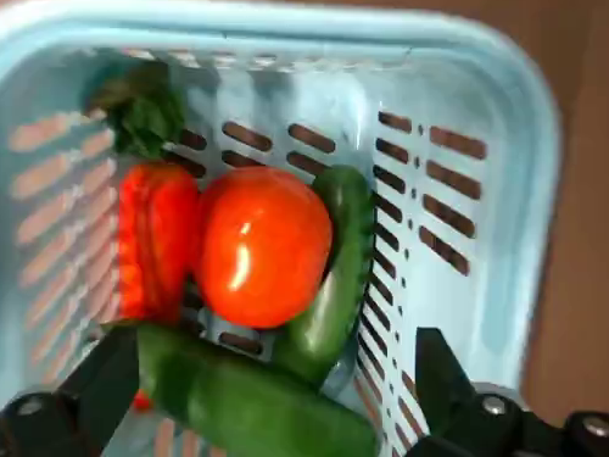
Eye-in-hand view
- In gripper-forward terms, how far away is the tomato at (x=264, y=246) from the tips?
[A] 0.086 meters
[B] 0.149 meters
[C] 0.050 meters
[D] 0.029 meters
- A
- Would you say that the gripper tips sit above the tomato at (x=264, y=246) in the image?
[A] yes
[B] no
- B
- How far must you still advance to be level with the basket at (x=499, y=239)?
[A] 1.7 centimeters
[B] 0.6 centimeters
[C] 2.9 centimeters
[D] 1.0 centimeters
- C
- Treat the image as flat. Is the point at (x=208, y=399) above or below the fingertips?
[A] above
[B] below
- B
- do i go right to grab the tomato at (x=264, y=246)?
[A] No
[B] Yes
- A
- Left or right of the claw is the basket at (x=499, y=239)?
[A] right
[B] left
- A
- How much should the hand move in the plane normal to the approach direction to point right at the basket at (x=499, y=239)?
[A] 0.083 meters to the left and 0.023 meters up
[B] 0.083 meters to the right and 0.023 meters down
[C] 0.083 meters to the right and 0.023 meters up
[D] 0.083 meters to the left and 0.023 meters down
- C
